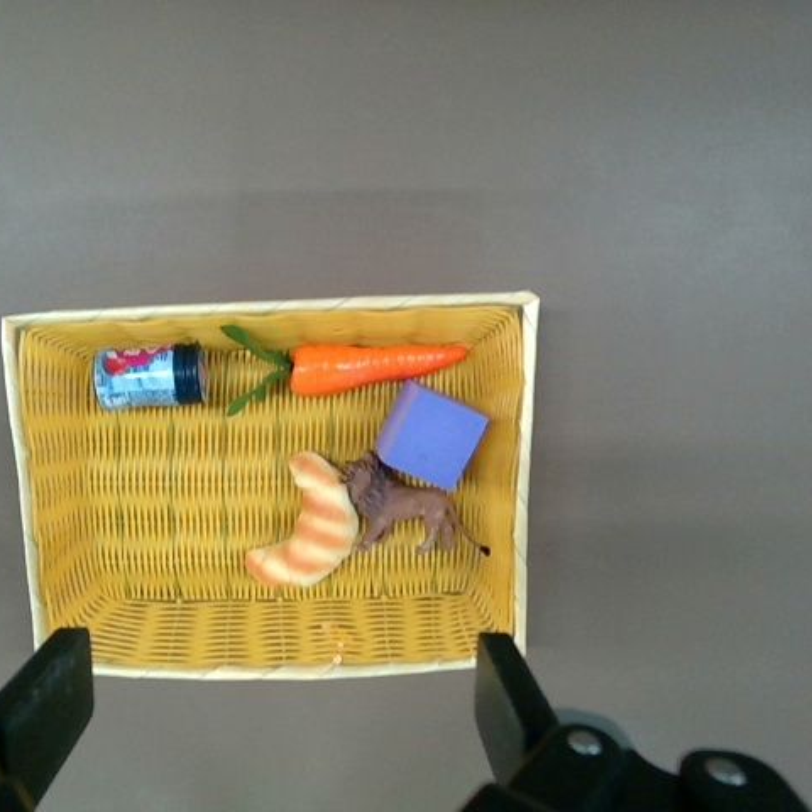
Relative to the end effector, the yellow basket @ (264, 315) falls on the left.
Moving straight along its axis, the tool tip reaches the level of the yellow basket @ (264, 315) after thirty-two centimetres.
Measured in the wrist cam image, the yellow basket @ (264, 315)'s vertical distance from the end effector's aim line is nine centimetres up.
